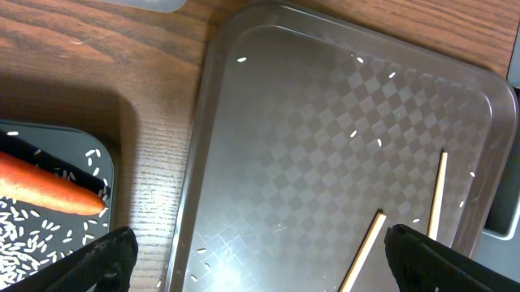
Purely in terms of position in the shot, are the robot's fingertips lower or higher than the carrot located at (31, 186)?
Lower.
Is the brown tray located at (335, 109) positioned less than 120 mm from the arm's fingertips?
No.
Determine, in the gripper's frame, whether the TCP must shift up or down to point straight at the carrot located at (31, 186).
Down.
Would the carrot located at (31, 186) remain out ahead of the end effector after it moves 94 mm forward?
No.
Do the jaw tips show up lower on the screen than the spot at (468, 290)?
No.
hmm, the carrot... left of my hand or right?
Left.
